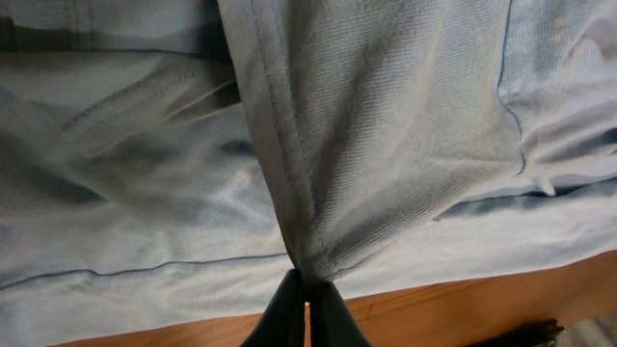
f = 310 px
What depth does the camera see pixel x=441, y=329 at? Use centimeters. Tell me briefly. Roughly 39.5 centimeters from the viewpoint.
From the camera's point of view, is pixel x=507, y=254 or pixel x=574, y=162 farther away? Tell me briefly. It's pixel x=507, y=254.
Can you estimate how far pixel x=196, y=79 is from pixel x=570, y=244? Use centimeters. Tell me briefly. Approximately 43.0 centimeters.
